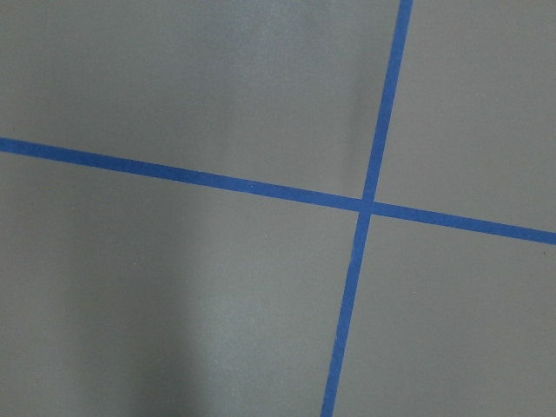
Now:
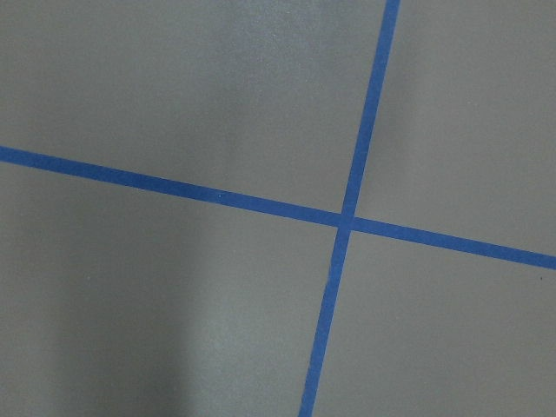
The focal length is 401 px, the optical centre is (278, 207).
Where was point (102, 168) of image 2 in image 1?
[144, 163]
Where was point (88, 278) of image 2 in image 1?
[134, 264]
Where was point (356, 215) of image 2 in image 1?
[376, 200]
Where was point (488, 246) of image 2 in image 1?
[496, 225]
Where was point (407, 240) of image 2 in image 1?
[422, 221]
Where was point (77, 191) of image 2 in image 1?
[122, 185]
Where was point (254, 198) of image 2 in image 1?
[282, 187]
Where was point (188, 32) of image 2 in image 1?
[218, 35]
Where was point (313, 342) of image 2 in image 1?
[338, 316]
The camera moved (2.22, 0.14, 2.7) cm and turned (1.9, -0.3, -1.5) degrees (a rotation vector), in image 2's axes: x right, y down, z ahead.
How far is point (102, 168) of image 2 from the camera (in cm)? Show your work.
Same point in image 1: (144, 163)
Lens distortion: small
Corrected for the turn = (144, 163) rotated by (-1.9, 0.3, 1.5) degrees = (148, 173)
Shift in x = 148 - 102 = 46 px
Pixels from centre = 148 - 278 = -130 px
Depth = (focal length * move right - pixels from centre * move ahead) / shift = (401 * 2.22 - (-130) * 2.7) / 46 = (890.22 - (-351)) / 46 = 1241.22 / 46 = 27.0 cm
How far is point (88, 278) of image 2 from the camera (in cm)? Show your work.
Same point in image 1: (134, 264)
Lens distortion: small
Corrected for the turn = (134, 264) rotated by (-1.9, 0.3, 1.5) degrees = (134, 274)
Shift in x = 134 - 88 = 46 px
Pixels from centre = 134 - 278 = -144 px
Depth = (focal length * move right - pixels from centre * move ahead) / shift = (401 * 2.22 - (-144) * 2.7) / 46 = (890.22 - (-388.8)) / 46 = 1279.02 / 46 = 27.8 cm
